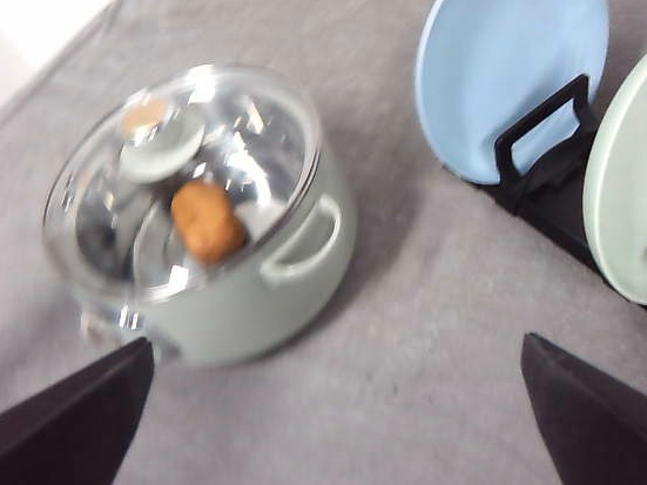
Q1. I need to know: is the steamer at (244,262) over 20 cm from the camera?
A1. yes

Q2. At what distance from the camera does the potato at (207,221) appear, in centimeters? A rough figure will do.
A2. 45 cm

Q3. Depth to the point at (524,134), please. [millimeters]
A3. 451 mm

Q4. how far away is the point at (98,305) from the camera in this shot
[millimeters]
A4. 397 mm

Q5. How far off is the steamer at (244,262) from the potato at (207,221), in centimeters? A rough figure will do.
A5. 10 cm

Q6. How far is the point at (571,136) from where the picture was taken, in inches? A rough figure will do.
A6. 19 in

